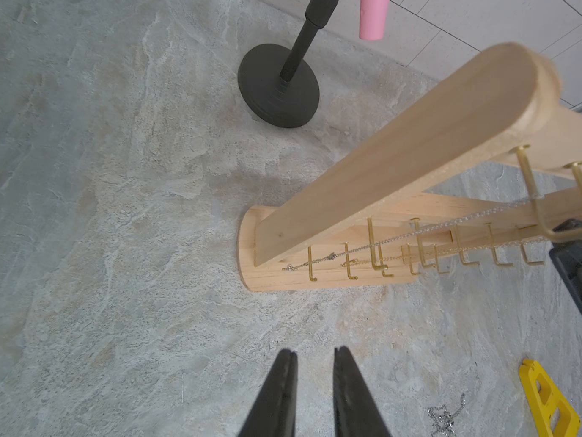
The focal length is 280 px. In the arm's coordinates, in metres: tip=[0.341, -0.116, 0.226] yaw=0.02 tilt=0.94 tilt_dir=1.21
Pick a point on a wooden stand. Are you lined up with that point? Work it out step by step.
Wooden stand: at (492, 114)
Going straight down, the gripper lands at: (214, 331)
Error right in the image ~ 0.027 m
Error up in the image ~ 0.061 m
Image right, in the arm's axes = (cos(yaw), sin(yaw)) = (cos(0.02), sin(0.02)) = (1.000, 0.020)
Image up, in the arm's axes = (-sin(yaw), cos(yaw)) = (-0.020, 1.000)
Move = error right * image right + error up * image up = 0.027 * (1.000, 0.020) + 0.061 * (-0.020, 1.000) = (0.026, 0.062) m
New position = tip + move = (0.341, -0.116) + (0.026, 0.062) = (0.367, -0.054) m
Distance to move = sqrt(0.026**2 + 0.062**2) = 0.067 m
Lined up (within 0.02 m)? 0.067 >= 0.02, so no
